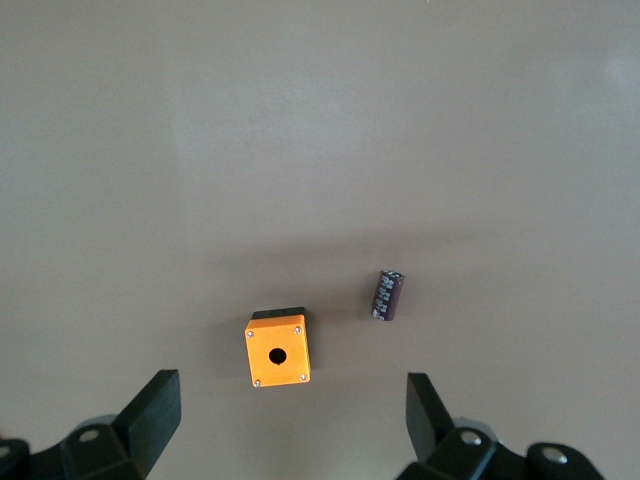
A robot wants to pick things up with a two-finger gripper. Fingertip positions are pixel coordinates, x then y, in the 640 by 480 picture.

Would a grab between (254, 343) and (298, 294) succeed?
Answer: No

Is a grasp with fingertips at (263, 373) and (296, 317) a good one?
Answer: No

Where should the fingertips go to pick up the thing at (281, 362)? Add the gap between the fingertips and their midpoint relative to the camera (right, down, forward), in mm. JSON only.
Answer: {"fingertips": [[245, 349], [314, 341]], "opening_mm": 90, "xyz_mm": [-55, 135, 503]}

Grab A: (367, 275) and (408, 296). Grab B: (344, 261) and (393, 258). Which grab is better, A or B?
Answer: A

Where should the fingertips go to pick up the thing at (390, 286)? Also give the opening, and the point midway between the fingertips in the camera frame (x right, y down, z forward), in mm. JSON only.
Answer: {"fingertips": [[368, 288], [403, 296]], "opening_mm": 48, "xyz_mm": [85, 69, 518]}

